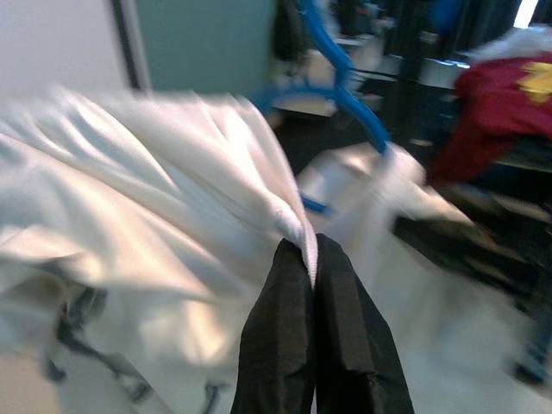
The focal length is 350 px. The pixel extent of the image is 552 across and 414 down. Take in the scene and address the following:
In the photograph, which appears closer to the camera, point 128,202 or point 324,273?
point 324,273

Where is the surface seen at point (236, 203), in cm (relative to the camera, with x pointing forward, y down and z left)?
(11.4, -0.1, 1.4)

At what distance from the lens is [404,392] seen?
0.198 feet

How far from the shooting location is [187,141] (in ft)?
0.391

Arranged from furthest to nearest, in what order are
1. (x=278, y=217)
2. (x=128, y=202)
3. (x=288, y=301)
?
(x=128, y=202)
(x=278, y=217)
(x=288, y=301)

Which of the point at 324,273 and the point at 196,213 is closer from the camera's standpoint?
the point at 324,273

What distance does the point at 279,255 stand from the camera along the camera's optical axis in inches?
3.31

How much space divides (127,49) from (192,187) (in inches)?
40.77

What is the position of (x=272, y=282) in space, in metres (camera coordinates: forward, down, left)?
(0.076, 0.016, 0.001)

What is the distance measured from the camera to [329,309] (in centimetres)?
6.9

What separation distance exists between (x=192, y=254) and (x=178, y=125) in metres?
0.046

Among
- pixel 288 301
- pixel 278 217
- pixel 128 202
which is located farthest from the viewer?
pixel 128 202

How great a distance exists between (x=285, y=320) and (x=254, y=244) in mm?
52

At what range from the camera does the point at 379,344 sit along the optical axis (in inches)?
2.52

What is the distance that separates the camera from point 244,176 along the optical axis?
0.111 m

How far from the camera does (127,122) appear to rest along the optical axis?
0.133m

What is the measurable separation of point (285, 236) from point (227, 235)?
0.032m

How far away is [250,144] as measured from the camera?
0.403 ft

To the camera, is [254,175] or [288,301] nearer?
[288,301]

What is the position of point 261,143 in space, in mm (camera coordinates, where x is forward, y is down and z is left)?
(124, -23, 6)

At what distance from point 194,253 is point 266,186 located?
3.3cm

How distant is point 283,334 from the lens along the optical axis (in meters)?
0.063
